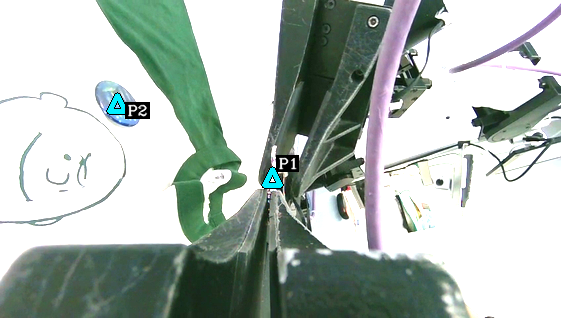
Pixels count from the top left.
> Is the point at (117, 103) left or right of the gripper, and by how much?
Left 14 cm.
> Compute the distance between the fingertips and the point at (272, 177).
~1 cm.
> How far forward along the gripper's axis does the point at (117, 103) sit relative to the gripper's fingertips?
~11 cm.
